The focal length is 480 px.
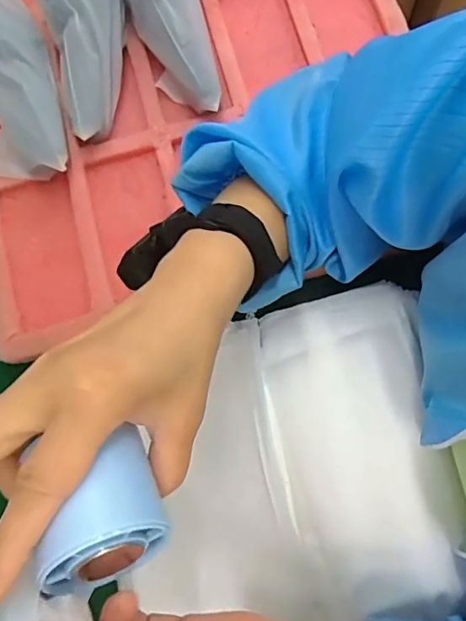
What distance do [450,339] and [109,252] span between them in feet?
0.96

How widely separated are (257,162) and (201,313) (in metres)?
0.12

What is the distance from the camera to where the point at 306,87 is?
13.39 inches

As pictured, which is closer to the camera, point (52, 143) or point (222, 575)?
point (222, 575)

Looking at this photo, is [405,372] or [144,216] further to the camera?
[144,216]

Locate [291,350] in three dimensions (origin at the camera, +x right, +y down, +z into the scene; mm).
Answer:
(50, 34, 396)

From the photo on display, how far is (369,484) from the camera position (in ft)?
1.19

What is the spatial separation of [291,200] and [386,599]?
284 mm

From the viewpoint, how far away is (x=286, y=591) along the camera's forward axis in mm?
337

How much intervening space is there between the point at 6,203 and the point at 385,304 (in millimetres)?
349

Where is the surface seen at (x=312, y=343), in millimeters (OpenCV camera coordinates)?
(67, 28, 392)

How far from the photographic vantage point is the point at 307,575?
0.34m

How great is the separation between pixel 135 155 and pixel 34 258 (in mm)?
130

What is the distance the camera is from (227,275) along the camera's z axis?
0.27 metres

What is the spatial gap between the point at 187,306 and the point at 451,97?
6.77 inches

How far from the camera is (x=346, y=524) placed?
35.5cm

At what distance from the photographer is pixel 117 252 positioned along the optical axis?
1.448 ft

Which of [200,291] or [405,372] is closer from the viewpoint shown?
[200,291]

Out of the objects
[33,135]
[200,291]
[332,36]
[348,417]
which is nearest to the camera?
[200,291]

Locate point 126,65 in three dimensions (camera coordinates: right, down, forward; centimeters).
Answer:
(-9.8, -23.2, 47.5)

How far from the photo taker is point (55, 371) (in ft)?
0.67

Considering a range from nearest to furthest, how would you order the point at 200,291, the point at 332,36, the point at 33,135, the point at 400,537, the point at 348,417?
the point at 200,291
the point at 400,537
the point at 348,417
the point at 33,135
the point at 332,36

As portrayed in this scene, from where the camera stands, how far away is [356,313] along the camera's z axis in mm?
386
